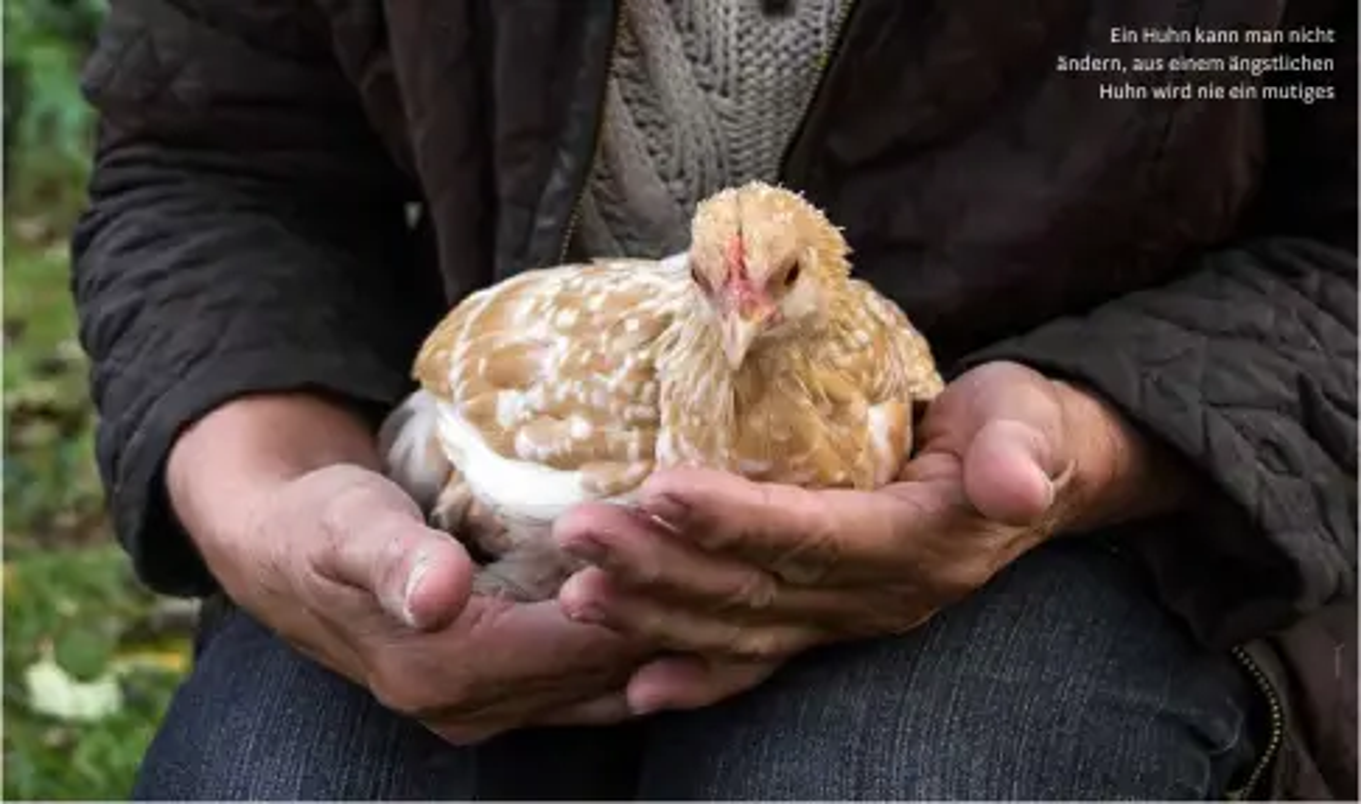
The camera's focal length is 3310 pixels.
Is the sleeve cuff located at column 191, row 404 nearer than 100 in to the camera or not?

Yes

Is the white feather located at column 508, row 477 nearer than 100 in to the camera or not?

Yes

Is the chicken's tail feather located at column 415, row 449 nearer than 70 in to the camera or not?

Yes

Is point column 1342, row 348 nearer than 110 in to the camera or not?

Yes

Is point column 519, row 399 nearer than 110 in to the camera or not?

Yes

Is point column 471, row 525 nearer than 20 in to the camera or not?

No

